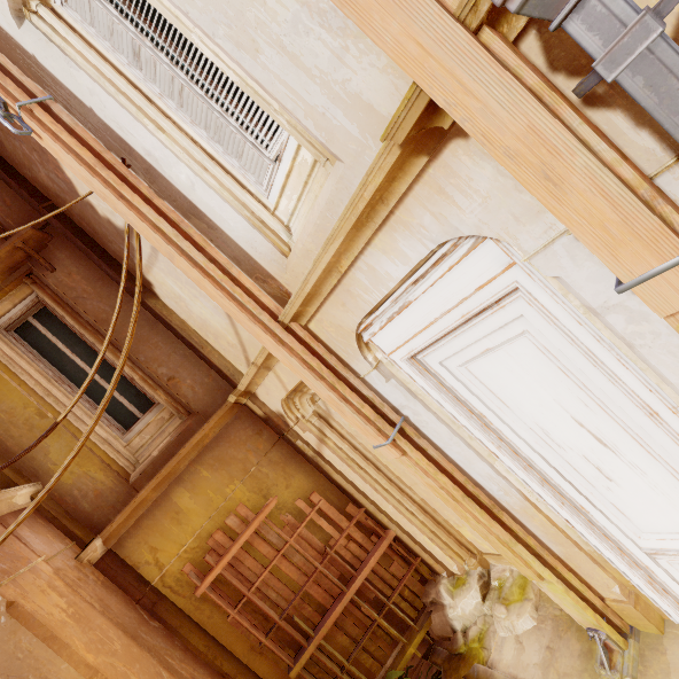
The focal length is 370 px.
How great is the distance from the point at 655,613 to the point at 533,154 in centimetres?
443

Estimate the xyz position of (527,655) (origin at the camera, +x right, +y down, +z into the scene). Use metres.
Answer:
(2.14, 3.60, 4.14)

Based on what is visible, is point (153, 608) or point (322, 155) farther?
point (153, 608)

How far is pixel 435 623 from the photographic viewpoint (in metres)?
5.16

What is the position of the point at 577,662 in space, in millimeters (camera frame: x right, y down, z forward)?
(2435, 3301, 3710)

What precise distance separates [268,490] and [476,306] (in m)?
4.19

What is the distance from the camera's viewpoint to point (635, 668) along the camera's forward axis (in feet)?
10.8

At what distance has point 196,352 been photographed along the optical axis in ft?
18.2

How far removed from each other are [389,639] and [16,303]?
24.1 ft

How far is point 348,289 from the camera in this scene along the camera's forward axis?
2.84 meters

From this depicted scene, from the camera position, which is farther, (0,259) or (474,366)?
(0,259)

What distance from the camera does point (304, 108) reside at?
232cm

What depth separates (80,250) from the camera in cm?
554

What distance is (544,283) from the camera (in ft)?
6.73

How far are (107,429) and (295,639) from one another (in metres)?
3.93

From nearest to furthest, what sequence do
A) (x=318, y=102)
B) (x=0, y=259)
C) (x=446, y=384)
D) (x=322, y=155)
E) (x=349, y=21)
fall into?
1. (x=349, y=21)
2. (x=318, y=102)
3. (x=322, y=155)
4. (x=446, y=384)
5. (x=0, y=259)

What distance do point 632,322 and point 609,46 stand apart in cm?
133

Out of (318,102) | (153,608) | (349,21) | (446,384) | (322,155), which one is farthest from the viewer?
(153,608)

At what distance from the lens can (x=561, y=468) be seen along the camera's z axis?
307cm

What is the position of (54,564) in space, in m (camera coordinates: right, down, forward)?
(-3.13, 2.48, 4.04)

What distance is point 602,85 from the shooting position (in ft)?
4.30

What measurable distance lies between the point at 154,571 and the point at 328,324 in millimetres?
4243
